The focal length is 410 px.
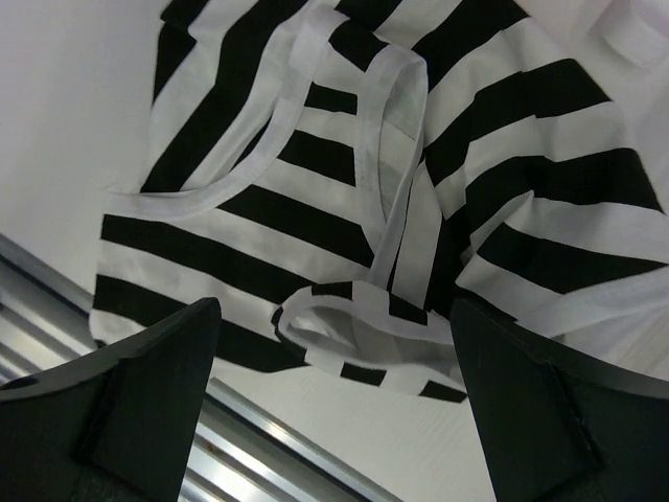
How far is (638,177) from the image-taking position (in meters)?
0.15

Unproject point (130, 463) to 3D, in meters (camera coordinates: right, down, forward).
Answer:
(-0.045, 0.045, 0.087)

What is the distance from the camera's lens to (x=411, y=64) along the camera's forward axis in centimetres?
17.1

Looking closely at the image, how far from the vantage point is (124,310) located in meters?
0.23

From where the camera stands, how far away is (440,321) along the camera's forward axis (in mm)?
200

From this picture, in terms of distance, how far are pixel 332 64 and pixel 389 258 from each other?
0.10 meters

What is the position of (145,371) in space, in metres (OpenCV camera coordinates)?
(-0.045, 0.027, 0.095)

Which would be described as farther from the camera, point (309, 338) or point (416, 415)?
point (416, 415)

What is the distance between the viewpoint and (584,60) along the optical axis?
207 millimetres

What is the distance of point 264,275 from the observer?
0.751 feet

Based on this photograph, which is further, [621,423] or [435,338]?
[435,338]

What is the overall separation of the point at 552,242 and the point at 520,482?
0.11 metres

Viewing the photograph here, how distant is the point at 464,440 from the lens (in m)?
0.26

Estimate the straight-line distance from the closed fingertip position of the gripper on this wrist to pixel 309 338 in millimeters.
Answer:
34

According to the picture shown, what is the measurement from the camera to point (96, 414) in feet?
0.25

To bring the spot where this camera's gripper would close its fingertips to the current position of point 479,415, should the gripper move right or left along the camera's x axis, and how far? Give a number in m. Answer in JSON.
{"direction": "right", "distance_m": 0.045}

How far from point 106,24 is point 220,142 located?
3.88 inches

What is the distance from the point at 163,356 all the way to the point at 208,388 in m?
0.20

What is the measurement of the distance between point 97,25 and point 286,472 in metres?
0.31

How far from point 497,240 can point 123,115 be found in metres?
0.23

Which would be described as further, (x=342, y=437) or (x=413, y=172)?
(x=342, y=437)

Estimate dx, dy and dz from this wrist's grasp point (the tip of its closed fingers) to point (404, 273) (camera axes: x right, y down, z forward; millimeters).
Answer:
(37, -10, 70)

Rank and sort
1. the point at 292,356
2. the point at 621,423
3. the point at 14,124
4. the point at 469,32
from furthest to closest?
the point at 14,124
the point at 292,356
the point at 469,32
the point at 621,423

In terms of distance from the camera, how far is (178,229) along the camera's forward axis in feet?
0.77

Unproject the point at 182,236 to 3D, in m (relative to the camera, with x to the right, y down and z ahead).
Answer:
(-0.089, -0.011, 0.234)

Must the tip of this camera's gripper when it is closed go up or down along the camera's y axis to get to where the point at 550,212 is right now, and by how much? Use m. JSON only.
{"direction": "up", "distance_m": 0.038}

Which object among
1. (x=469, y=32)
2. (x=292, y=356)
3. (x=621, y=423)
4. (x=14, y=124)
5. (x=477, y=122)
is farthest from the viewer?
(x=14, y=124)
